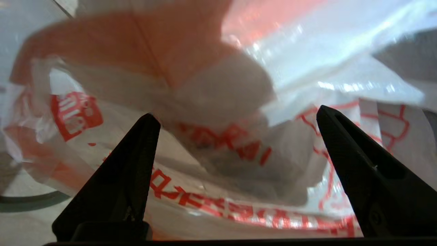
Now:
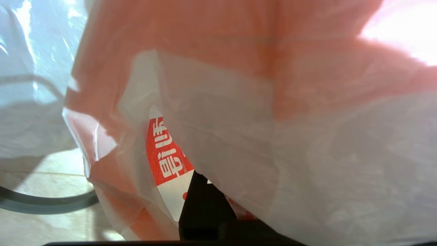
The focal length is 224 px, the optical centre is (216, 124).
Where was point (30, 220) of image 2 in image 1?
[24, 219]
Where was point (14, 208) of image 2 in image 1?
[5, 211]
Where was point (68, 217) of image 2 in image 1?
[57, 210]
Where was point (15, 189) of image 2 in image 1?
[3, 193]
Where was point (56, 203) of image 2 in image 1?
[42, 198]
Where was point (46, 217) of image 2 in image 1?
[36, 213]
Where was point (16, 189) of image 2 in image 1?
[3, 194]
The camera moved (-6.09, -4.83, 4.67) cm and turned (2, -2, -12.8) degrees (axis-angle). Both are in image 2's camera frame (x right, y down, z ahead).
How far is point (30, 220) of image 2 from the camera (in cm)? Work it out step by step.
Same point in image 1: (24, 219)
Lens distortion: small
With the camera's turn undone = (24, 219) rotated by (-2, 2, 12.8) degrees = (18, 182)
Shift in y = 182 - 220 = -38 px
Pixels from centre = 182 - 124 = 58 px
Depth = (focal length * move down - pixels from centre * move ahead) / shift = (224 * (-4.83) - 58 * 4.67) / (-38) = (-1081.92 - 270.86) / (-38) = -1352.78 / (-38) = 35.6 cm
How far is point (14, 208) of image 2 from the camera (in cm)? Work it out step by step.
Same point in image 1: (5, 211)
Lens distortion: small
With the camera's turn undone = (5, 211) rotated by (-2, 2, 12.8) degrees = (3, 170)
Shift in y = 170 - 208 = -38 px
Pixels from centre = 170 - 124 = 46 px
Depth = (focal length * move down - pixels from centre * move ahead) / shift = (224 * (-4.83) - 46 * 4.67) / (-38) = (-1081.92 - 214.82) / (-38) = -1296.74 / (-38) = 34.1 cm
